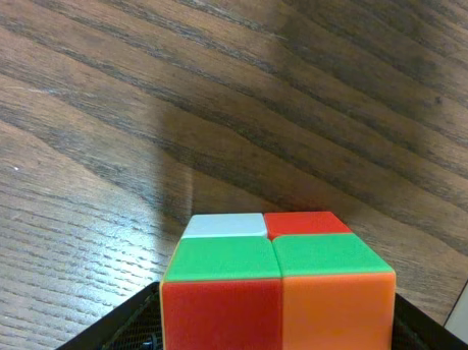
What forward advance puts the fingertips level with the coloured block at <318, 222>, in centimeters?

2.0 centimeters

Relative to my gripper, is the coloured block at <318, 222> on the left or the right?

Right

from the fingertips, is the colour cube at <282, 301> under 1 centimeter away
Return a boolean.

False

